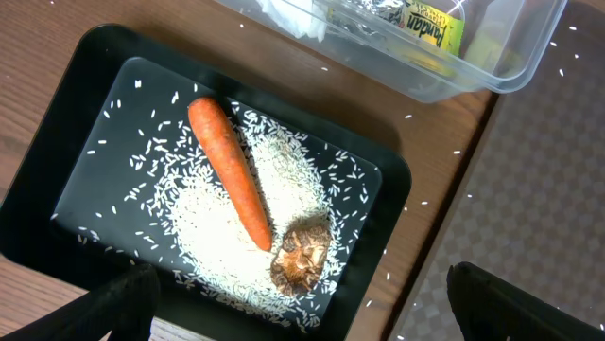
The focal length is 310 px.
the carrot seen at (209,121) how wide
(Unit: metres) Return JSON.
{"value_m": 0.024}
